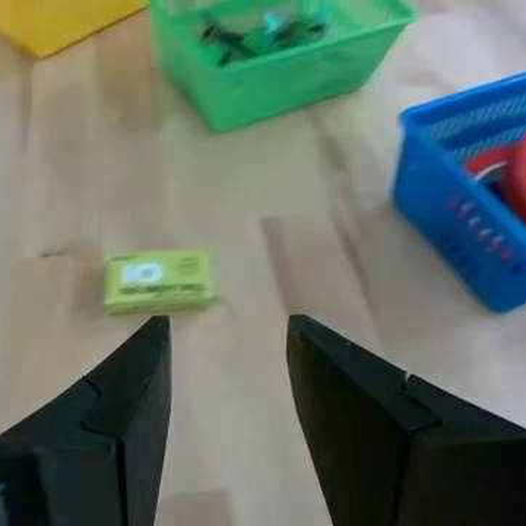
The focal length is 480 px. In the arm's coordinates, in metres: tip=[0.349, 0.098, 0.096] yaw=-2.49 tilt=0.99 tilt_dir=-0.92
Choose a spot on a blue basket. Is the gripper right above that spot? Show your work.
Blue basket: at (510, 269)
Spot straight below the gripper: (223, 462)
Gap right in the picture ~ 0.133 m
Gap up in the picture ~ 0.076 m
Picture right, in the arm's axes = (cos(yaw), sin(yaw)) = (cos(-2.49), sin(-2.49)) = (-0.795, -0.606)
Picture up, in the arm's axes = (-sin(yaw), cos(yaw)) = (0.606, -0.795)
Move = gap right * picture right + gap up * picture up = 0.133 * (-0.795, -0.606) + 0.076 * (0.606, -0.795) = (-0.060, -0.141) m
New position = tip + move = (0.349, 0.098) + (-0.060, -0.141) = (0.289, -0.043) m
Distance to move = sqrt((-0.060)**2 + (-0.141)**2) = 0.153 m
Lined up (within 0.02 m)? 0.153 >= 0.02, so no
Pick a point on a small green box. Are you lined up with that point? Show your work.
Small green box: at (159, 282)
Spot straight below the gripper: (223, 462)
Gap right in the picture ~ -0.030 m
Gap up in the picture ~ 0.078 m
Picture right, in the arm's axes = (cos(yaw), sin(yaw)) = (cos(-2.49), sin(-2.49)) = (-0.795, -0.606)
Picture up, in the arm's axes = (-sin(yaw), cos(yaw)) = (0.606, -0.795)
Move = gap right * picture right + gap up * picture up = -0.030 * (-0.795, -0.606) + 0.078 * (0.606, -0.795) = (0.071, -0.044) m
New position = tip + move = (0.349, 0.098) + (0.071, -0.044) = (0.420, 0.054) m
Distance to move = sqrt(0.071**2 + (-0.044)**2) = 0.084 m
Lined up (within 0.02 m)? 0.084 >= 0.02, so no
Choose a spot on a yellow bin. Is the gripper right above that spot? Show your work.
Yellow bin: at (46, 24)
Spot straight below the gripper: (223, 462)
Gap right in the picture ~ -0.116 m
Gap up in the picture ~ 0.278 m
Picture right, in the arm's axes = (cos(yaw), sin(yaw)) = (cos(-2.49), sin(-2.49)) = (-0.795, -0.606)
Picture up, in the arm's axes = (-sin(yaw), cos(yaw)) = (0.606, -0.795)
Move = gap right * picture right + gap up * picture up = -0.116 * (-0.795, -0.606) + 0.278 * (0.606, -0.795) = (0.261, -0.151) m
New position = tip + move = (0.349, 0.098) + (0.261, -0.151) = (0.610, -0.053) m
Distance to move = sqrt(0.261**2 + (-0.151)**2) = 0.302 m
Lined up (within 0.02 m)? 0.302 >= 0.02, so no
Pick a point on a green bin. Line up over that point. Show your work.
Green bin: at (241, 92)
Spot straight below the gripper: (223, 462)
Gap right in the picture ~ 0.016 m
Gap up in the picture ~ 0.203 m
Picture right, in the arm's axes = (cos(yaw), sin(yaw)) = (cos(-2.49), sin(-2.49)) = (-0.795, -0.606)
Picture up, in the arm's axes = (-sin(yaw), cos(yaw)) = (0.606, -0.795)
Move = gap right * picture right + gap up * picture up = 0.016 * (-0.795, -0.606) + 0.203 * (0.606, -0.795) = (0.110, -0.171) m
New position = tip + move = (0.349, 0.098) + (0.110, -0.171) = (0.459, -0.073) m
Distance to move = sqrt(0.110**2 + (-0.171)**2) = 0.203 m
Already lined up (within 0.02 m)? 0.203 >= 0.02, so no
